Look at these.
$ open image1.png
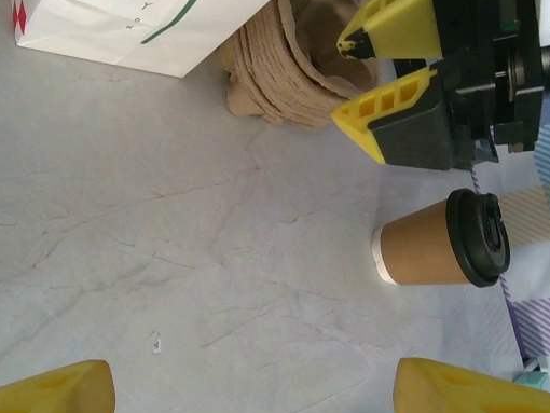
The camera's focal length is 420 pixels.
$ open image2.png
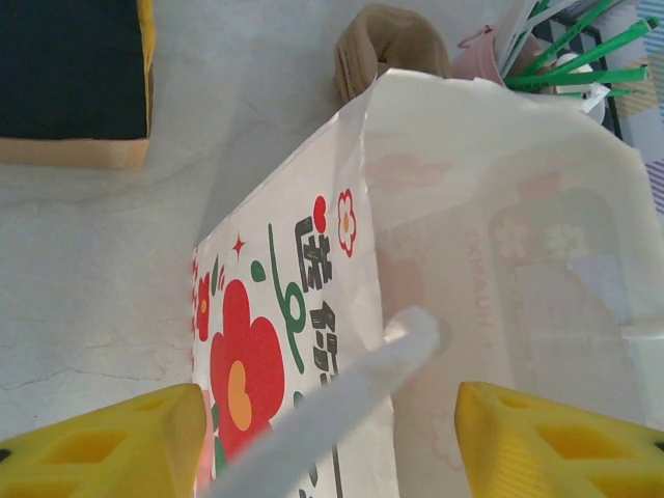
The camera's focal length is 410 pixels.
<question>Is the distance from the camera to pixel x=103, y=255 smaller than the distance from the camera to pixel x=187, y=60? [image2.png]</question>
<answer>Yes</answer>
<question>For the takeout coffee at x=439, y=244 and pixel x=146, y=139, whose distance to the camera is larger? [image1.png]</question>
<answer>The takeout coffee at x=439, y=244, by depth.</answer>
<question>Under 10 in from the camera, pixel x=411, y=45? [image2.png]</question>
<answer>No</answer>
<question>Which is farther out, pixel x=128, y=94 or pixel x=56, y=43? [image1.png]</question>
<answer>It's pixel x=128, y=94.</answer>
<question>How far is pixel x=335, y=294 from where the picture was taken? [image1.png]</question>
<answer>Approximately 14.6 in.</answer>
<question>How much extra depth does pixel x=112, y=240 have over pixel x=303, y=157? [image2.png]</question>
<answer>Pixel x=112, y=240 is farther by 6.3 in.</answer>
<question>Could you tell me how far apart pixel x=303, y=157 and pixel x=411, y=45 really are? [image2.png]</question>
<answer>I get 12.3 in.</answer>
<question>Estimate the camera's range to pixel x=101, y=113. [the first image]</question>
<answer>10.1 in or so.</answer>
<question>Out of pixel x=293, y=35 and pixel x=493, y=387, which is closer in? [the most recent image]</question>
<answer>Going with pixel x=493, y=387.</answer>
